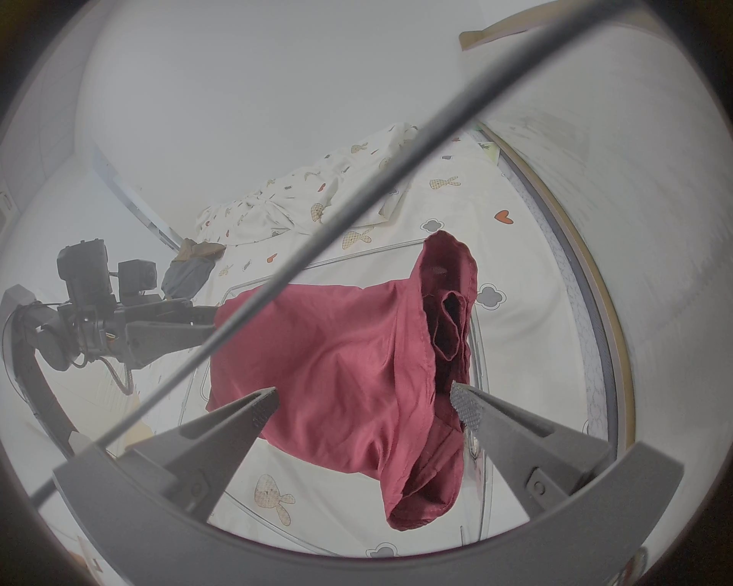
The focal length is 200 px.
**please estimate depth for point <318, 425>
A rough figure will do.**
Close to 0.18 m.

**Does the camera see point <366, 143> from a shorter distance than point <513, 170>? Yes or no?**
no

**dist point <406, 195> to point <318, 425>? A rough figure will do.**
They're about 0.51 m apart.

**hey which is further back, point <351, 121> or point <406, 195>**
Looks like point <351, 121>.

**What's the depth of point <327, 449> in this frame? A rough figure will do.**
0.17 m.

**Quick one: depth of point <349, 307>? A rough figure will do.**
Roughly 0.20 m.

